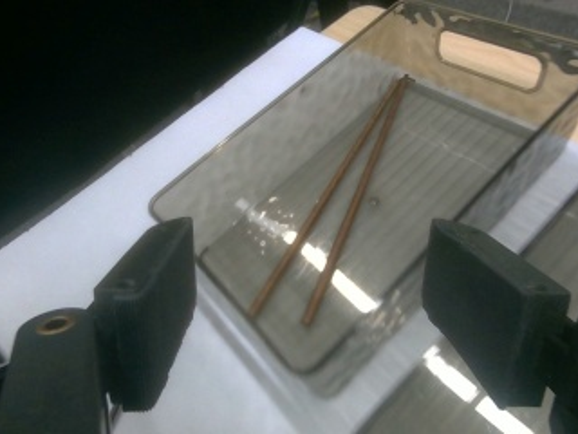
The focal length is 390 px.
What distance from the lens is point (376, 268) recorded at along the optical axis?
0.275 metres

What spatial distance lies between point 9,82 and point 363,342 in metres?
0.845

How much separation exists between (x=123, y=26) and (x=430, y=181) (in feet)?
2.518

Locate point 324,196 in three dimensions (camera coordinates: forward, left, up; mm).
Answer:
(314, -28, 17)

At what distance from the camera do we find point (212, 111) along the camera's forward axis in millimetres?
414

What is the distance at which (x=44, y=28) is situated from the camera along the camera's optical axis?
2.321 ft

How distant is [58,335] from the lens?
0.060 m

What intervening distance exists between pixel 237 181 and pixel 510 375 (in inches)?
9.82

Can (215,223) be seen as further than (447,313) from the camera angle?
Yes

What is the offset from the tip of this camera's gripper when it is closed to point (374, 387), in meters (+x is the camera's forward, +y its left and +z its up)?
(0.123, -0.047, -0.095)

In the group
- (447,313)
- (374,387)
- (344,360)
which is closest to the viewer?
(447,313)

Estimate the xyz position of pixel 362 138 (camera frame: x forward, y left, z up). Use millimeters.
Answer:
(340, -63, 68)

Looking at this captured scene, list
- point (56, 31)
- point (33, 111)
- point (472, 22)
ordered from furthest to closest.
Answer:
point (33, 111) > point (56, 31) > point (472, 22)

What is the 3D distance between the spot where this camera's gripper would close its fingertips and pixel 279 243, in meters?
0.192

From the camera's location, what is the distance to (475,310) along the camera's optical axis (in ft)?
0.270

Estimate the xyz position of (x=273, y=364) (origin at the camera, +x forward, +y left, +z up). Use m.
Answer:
(0.256, 0.010, -0.096)

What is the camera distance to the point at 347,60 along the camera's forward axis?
31.5 cm

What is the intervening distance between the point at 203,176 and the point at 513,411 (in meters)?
0.233

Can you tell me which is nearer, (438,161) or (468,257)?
(468,257)

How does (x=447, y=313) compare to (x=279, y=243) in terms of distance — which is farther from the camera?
(x=279, y=243)

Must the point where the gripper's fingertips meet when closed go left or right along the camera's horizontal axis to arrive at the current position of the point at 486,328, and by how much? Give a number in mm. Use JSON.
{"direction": "right", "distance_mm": 35}

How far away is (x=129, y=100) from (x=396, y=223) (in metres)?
0.832

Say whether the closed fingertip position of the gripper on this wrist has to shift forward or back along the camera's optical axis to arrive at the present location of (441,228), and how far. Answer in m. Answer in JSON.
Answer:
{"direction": "back", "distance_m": 0.019}

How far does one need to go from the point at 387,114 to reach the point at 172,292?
313 millimetres

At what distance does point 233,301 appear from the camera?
0.202 metres

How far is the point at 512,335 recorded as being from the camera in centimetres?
7.2

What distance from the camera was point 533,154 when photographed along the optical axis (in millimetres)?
234
